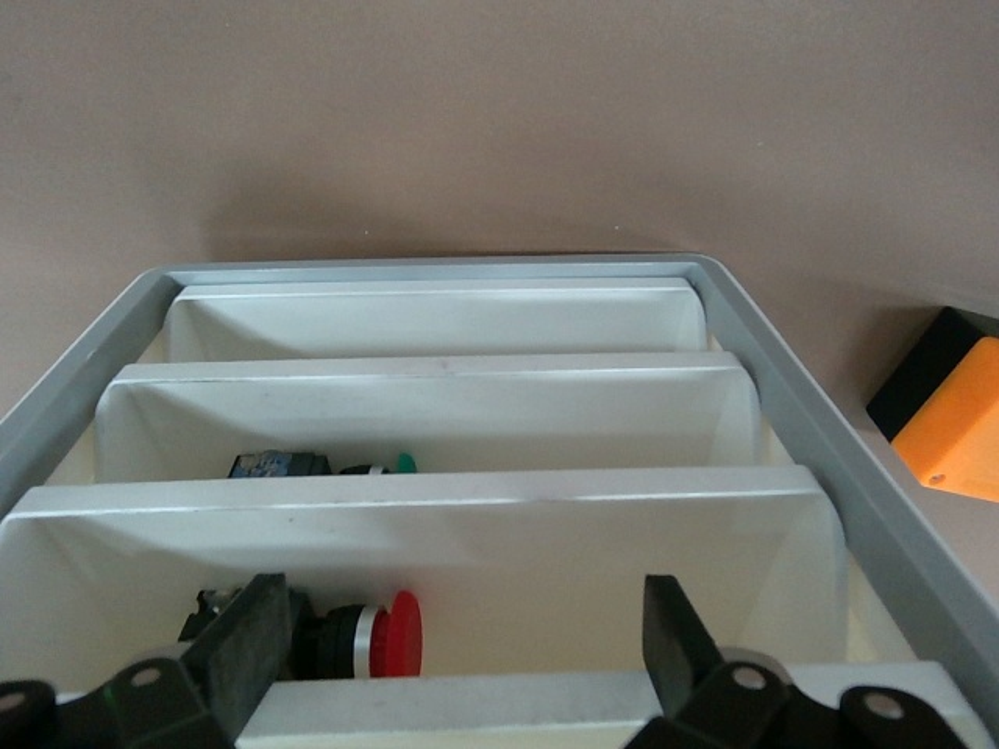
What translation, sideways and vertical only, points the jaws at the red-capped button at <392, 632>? Left: 2.8 cm and down: 2.7 cm
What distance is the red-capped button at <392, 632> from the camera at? 20.5 cm
